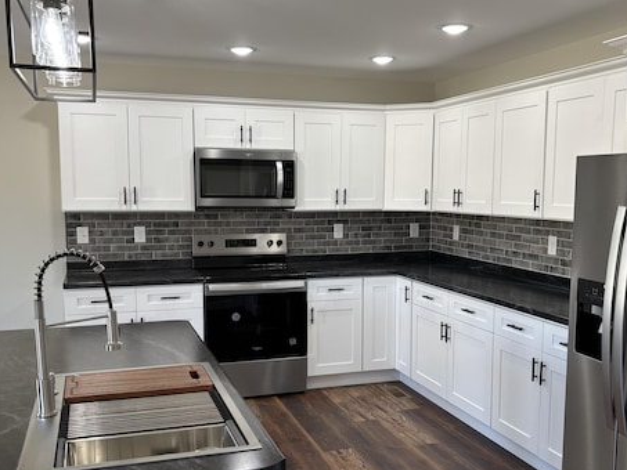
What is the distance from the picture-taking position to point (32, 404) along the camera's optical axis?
196 centimetres

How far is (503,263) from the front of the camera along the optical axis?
461 cm

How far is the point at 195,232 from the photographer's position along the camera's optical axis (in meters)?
4.99

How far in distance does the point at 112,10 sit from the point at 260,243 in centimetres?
223

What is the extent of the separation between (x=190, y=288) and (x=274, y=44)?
65.9 inches

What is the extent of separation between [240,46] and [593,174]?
2374mm

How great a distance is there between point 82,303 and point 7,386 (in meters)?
2.16

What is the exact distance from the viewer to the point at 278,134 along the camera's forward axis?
4854 mm

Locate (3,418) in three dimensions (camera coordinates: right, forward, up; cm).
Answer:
(-87, 184, -52)

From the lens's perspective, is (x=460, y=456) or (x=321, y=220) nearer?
(x=460, y=456)

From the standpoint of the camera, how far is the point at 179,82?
4.93 metres

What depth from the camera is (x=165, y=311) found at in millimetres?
4374

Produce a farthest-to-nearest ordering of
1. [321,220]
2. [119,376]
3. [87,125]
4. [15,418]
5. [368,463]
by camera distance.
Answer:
[321,220]
[87,125]
[368,463]
[119,376]
[15,418]

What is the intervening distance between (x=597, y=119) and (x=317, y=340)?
2.41m

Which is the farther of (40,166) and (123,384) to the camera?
(40,166)

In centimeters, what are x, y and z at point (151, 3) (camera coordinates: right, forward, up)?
(-77, 318, 110)

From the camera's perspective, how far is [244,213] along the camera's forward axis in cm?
508

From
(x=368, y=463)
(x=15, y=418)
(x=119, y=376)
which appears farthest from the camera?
(x=368, y=463)

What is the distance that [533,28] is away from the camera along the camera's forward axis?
11.7 feet

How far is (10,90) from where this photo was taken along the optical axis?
4.60 m

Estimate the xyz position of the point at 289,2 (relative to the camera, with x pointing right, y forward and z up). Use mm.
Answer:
(-109, 3107, 1086)

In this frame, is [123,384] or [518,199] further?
[518,199]

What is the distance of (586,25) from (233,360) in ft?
9.86
